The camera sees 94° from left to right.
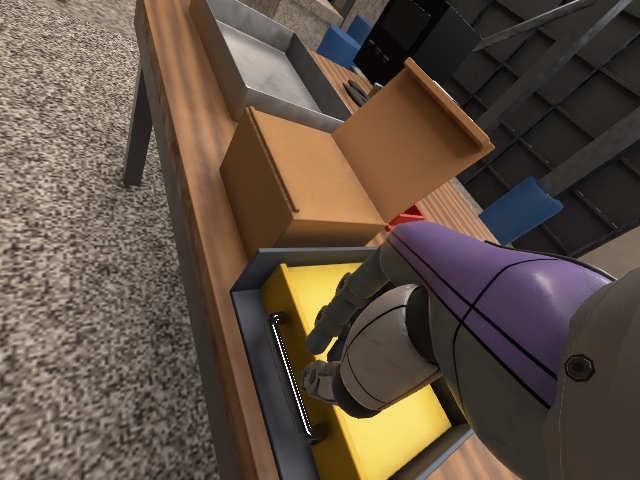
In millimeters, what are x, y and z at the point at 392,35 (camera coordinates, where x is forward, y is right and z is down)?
(1495, 366, -1033)

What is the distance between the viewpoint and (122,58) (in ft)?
6.604

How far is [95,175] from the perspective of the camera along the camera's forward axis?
1.369m

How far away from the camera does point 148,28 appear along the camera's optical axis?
2.367ft

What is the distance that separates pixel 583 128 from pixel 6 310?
16.753 feet

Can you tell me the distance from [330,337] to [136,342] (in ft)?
3.747

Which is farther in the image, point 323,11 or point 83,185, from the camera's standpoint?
point 323,11

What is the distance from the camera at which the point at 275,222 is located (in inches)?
14.91

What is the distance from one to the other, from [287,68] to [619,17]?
4601 mm

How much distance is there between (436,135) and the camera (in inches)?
17.42

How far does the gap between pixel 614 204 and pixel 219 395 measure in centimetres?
460.5

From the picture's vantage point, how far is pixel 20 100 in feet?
4.591

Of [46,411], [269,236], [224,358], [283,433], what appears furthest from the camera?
[46,411]

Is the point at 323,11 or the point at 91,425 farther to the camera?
the point at 323,11

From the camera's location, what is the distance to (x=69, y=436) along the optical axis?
2.730 feet

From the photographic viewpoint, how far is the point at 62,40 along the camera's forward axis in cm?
180.5

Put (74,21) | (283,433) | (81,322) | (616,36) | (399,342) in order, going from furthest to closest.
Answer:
(616,36) → (74,21) → (81,322) → (283,433) → (399,342)

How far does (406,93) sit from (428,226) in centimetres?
44.7

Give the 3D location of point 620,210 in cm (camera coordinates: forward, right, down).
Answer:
(332.4, 337.4, -33.1)

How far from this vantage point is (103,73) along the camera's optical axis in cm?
182.1

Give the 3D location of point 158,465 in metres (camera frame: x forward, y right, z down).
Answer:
(0.892, -0.487, 0.680)

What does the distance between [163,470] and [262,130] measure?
104.8 centimetres

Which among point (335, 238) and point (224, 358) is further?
point (335, 238)
